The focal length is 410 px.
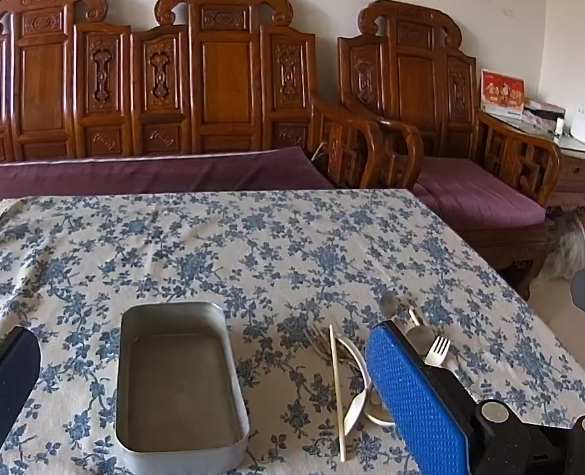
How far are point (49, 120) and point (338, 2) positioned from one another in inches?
48.77

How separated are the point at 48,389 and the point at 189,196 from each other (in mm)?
559

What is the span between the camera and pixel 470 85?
5.477 ft

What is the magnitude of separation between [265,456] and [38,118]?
1450 millimetres

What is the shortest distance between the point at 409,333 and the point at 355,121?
2.432ft

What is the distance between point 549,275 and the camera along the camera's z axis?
64.33 inches

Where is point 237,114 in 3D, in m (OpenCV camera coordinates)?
(-0.196, -0.459, 1.463)

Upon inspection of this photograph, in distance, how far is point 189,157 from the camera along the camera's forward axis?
1.392 m

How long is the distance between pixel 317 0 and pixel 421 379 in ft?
5.433

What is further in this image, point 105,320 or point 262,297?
point 262,297

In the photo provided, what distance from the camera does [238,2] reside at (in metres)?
1.333

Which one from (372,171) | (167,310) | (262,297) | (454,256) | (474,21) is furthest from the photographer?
(474,21)

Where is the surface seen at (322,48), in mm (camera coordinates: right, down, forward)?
(150, -753, 1527)

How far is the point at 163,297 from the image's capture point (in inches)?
22.30

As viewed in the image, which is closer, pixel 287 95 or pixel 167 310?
pixel 167 310

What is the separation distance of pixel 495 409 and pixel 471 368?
0.488 m

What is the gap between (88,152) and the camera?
4.453 ft

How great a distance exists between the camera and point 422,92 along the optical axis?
1621 mm

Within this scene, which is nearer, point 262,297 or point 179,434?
point 179,434

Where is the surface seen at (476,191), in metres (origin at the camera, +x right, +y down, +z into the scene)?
(0.657, -0.148, 1.331)

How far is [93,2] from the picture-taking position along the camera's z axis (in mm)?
1189

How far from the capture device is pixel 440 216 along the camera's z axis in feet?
3.820

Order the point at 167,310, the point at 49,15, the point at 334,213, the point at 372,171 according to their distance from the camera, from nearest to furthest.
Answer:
the point at 167,310, the point at 334,213, the point at 372,171, the point at 49,15
